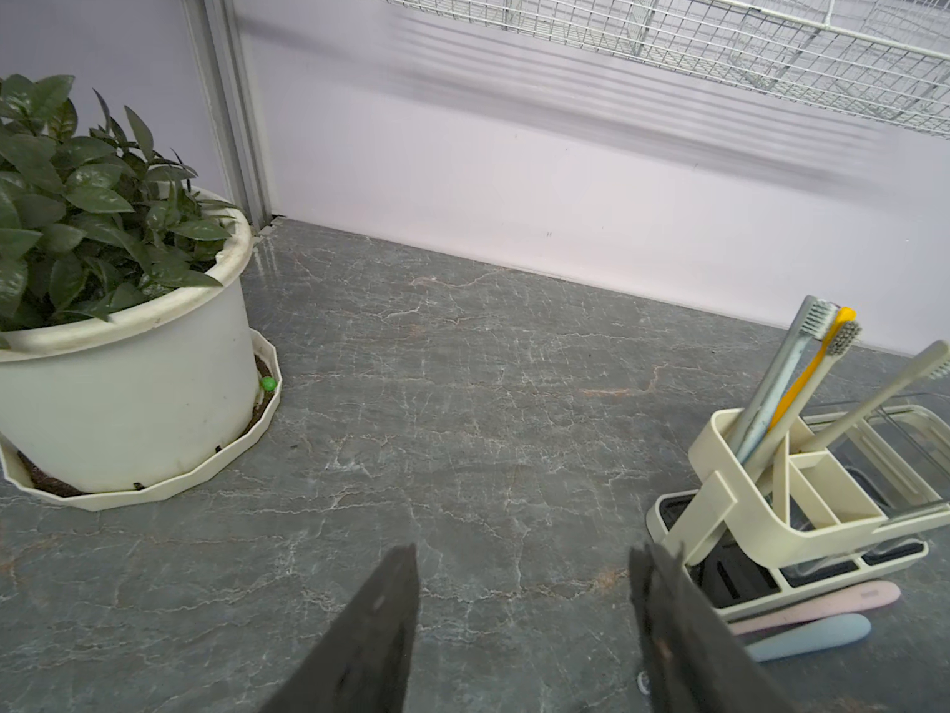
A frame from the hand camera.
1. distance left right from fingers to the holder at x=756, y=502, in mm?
131 millimetres to the right, roughly.
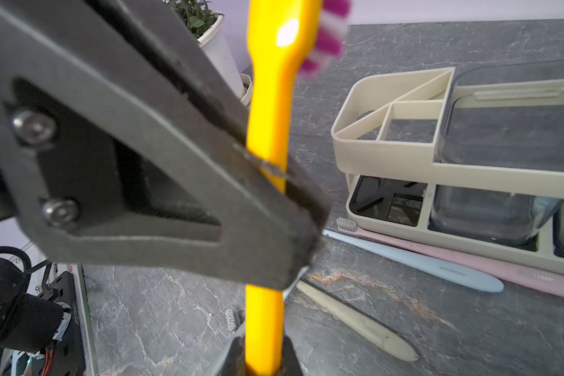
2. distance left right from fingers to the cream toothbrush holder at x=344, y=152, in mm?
67 millimetres to the right, roughly.
